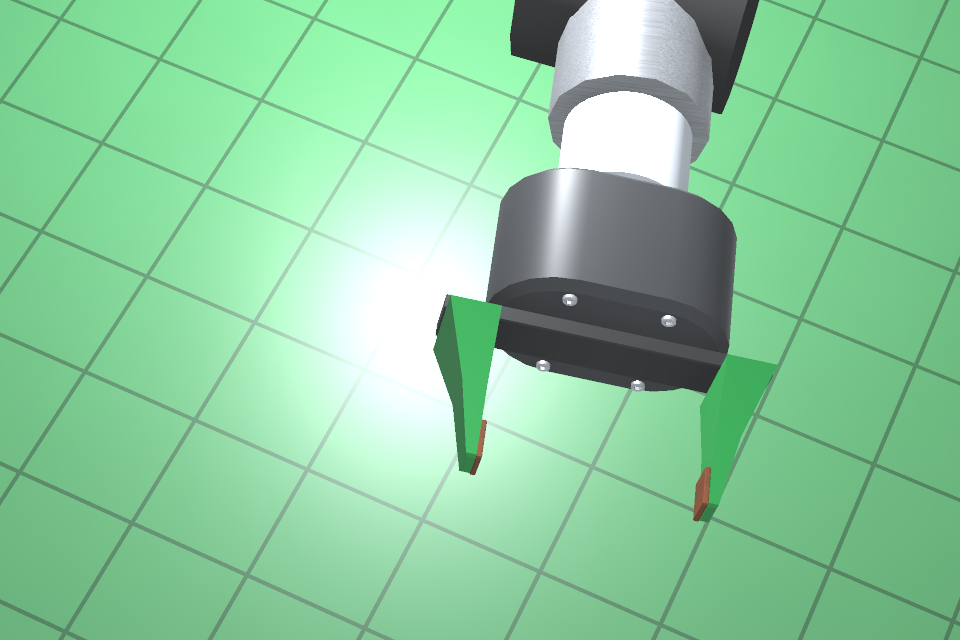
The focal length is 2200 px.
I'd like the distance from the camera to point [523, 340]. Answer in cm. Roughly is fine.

75 cm

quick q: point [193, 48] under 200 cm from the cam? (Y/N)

Y

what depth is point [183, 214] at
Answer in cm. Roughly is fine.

93 cm

